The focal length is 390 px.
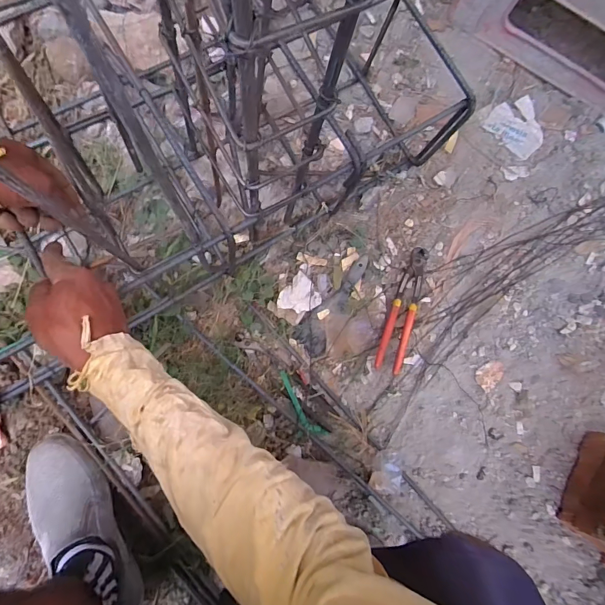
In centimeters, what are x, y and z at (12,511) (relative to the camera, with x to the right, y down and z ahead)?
(-41.2, 29.7, 54.8)

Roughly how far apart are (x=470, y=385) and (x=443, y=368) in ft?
0.175

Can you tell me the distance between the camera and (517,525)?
63.2cm

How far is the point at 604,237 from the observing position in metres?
0.714

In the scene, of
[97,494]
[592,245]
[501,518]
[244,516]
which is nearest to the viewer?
[244,516]

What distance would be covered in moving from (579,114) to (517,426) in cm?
59.2

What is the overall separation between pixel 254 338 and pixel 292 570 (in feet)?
1.346

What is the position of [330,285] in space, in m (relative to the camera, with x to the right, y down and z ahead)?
(0.048, -0.029, 0.669)

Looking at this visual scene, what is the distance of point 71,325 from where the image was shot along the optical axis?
0.314 meters

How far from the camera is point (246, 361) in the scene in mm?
633

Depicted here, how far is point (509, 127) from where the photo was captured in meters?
0.729

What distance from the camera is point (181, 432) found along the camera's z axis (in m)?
0.304

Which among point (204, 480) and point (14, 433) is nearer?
point (204, 480)

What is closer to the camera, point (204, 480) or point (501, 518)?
point (204, 480)

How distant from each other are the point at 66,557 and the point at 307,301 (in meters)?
0.469

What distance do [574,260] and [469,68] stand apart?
0.420 meters

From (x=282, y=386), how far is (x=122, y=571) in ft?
1.050

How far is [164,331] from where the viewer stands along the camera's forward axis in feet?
1.982

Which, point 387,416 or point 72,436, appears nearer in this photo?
point 72,436

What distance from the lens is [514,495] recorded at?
2.085ft

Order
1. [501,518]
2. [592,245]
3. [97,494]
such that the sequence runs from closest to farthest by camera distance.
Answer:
[97,494] → [501,518] → [592,245]

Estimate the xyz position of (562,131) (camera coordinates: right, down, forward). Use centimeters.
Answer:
(48.5, -32.0, 72.1)

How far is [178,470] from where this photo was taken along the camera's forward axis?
0.299 meters
